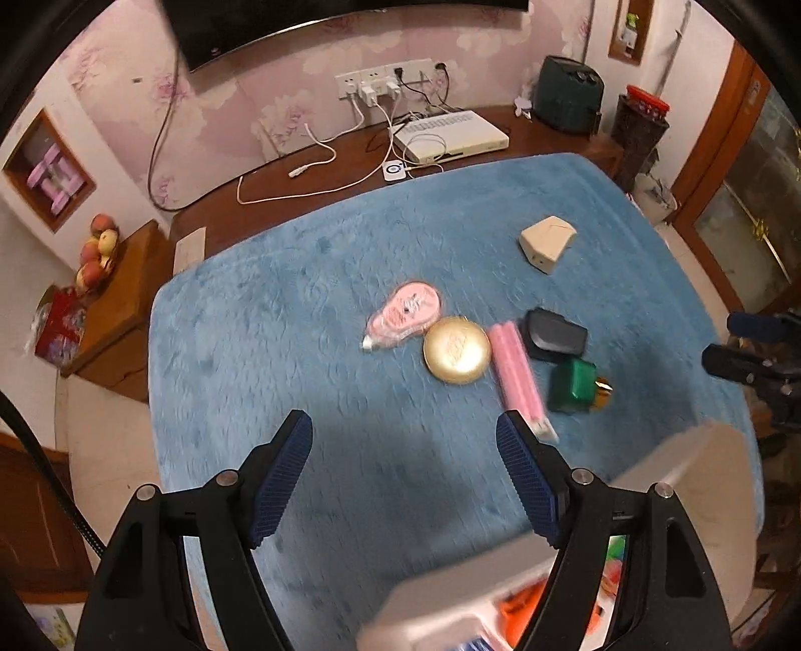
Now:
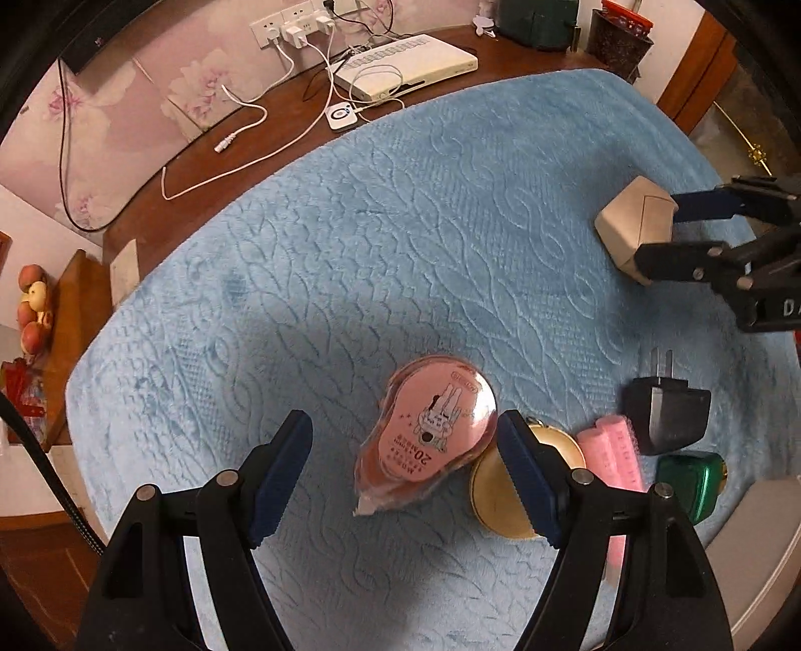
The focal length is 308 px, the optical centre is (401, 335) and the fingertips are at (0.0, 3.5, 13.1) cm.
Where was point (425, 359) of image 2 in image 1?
[413, 284]
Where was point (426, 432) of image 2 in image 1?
[406, 308]
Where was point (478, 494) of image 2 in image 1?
[427, 344]
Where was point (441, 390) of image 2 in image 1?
[417, 292]
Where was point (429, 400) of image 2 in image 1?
[411, 294]
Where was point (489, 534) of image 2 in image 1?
[431, 378]
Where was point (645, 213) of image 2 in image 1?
[548, 234]
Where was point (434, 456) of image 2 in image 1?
[407, 319]
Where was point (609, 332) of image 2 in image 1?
[515, 291]
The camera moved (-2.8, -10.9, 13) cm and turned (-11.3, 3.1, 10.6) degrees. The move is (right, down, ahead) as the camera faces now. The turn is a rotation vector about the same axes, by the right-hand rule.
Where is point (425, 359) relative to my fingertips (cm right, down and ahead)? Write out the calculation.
Same point in image 1: (413, 284)
Lens distortion: small
Without the rotation = (413, 284) rotated by (11.3, -3.1, -10.6) degrees = (381, 219)
Parallax in y = 219 - 359 = -140 px
Pixels from centre = 219 - 335 = -116 px
Depth = (focal length * move down - pixels from centre * move ahead) / parallax = (308 * (-10.9) - (-116) * 13) / (-140) = (-3357.2 - (-1508)) / (-140) = -1849.2 / (-140) = 13.2 cm
Right of the camera = (x - centre x) * depth / focal length = (425 - 401) * 13.2 / 308 = 1.0 cm
Down from the camera = (y - centre y) * depth / focal length = (359 - 335) * 13.2 / 308 = 1.0 cm
Offset = (right, down, depth) - fingertips = (1.0, 1.0, 13.2) - (0.0, 3.5, 13.1) = (1.0, -2.5, 0.1) cm
If I closed now, would that point be between the fingertips? no
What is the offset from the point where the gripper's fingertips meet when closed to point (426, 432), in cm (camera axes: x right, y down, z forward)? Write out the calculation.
Same point in image 1: (406, 308)
Lens distortion: small
Without the rotation = (406, 308) rotated by (11.3, -3.1, -10.6) degrees = (378, 246)
Parallax in y = 246 - 432 = -186 px
Pixels from centre = 246 - 335 = -89 px
Depth = (focal length * move down - pixels from centre * move ahead) / parallax = (308 * (-10.9) - (-89) * 13) / (-186) = (-3357.2 - (-1157)) / (-186) = -2200.2 / (-186) = 11.8 cm
Right of the camera ~ 1.0 cm
Down from the camera ~ 3.9 cm
Offset = (right, down, depth) - fingertips = (1.0, 3.9, 11.8) - (0.0, 3.5, 13.1) = (1.0, 0.4, -1.3) cm
If I closed now, would that point be between the fingertips? yes
